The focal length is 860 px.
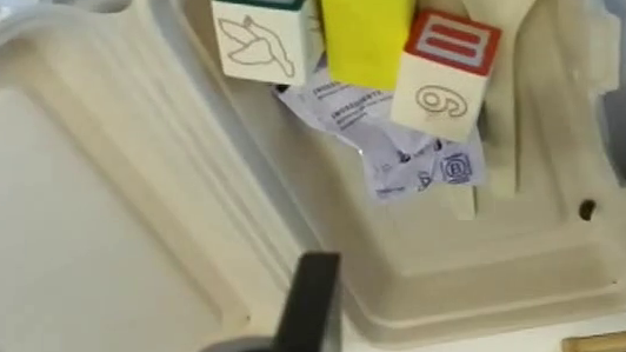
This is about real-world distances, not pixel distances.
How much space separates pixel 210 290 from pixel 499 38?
7.60 inches

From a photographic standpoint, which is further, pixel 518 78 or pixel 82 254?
pixel 82 254

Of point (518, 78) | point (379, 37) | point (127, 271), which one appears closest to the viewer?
point (379, 37)

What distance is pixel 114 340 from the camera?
393 millimetres

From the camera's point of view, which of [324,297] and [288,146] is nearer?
[324,297]

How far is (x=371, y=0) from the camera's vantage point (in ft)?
0.908

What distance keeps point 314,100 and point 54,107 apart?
0.323ft

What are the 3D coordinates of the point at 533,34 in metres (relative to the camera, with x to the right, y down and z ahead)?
(0.079, -0.051, 0.304)

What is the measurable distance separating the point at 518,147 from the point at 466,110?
6.9 centimetres

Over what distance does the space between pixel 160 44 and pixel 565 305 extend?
22.6cm

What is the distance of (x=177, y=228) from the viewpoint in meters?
0.379

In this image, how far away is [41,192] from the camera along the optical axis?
35.5cm

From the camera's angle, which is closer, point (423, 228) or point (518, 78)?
point (518, 78)

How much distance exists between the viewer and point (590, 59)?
0.935 feet

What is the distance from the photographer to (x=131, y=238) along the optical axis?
0.378 meters

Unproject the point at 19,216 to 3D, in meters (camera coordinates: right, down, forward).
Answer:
(-0.115, 0.016, 0.355)

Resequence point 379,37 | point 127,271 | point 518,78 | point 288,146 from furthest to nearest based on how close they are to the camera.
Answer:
point 127,271 → point 288,146 → point 518,78 → point 379,37

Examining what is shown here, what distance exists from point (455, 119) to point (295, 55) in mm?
58

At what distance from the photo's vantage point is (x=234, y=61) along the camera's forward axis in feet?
0.974

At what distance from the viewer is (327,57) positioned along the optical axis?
0.310 m

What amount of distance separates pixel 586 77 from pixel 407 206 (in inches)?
4.54

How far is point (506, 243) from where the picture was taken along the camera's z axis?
1.305ft

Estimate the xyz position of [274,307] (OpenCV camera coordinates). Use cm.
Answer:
(-1.7, 6.3, 41.2)
